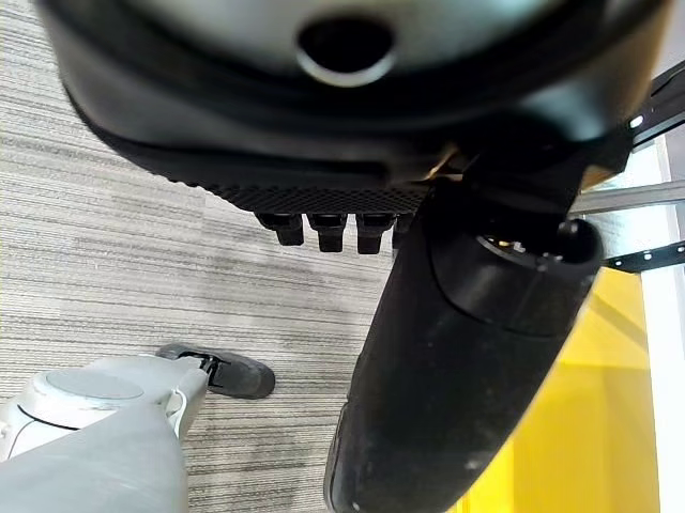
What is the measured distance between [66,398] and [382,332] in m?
0.24

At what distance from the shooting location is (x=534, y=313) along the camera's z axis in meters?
0.07

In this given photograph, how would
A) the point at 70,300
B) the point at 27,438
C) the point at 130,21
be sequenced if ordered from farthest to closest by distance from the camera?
the point at 70,300 > the point at 27,438 > the point at 130,21

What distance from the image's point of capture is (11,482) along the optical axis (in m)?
0.12

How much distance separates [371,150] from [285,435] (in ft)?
2.02

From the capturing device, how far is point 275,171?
0.212 ft

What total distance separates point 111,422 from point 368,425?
190 millimetres

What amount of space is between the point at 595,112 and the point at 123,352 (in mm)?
626

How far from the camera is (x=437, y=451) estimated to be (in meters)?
0.09

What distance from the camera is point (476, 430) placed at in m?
0.09

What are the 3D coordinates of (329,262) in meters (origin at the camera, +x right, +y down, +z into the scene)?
(-0.055, -0.014, 0.643)

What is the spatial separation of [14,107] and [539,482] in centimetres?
103.9

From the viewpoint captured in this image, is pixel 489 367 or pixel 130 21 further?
pixel 489 367

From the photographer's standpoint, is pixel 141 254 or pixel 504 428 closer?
pixel 504 428

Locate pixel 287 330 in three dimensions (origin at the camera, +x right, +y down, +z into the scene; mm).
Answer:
(-128, 113, 596)

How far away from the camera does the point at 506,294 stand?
2.87 inches

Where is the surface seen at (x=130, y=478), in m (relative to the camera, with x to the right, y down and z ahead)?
(-0.113, 0.105, 0.162)

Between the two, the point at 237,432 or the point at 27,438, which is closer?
the point at 27,438

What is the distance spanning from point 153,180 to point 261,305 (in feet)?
0.92

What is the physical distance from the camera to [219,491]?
527 mm

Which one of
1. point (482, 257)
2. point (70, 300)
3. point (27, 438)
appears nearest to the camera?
point (482, 257)

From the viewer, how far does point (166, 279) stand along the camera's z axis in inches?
21.26

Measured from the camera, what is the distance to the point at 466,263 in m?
0.07
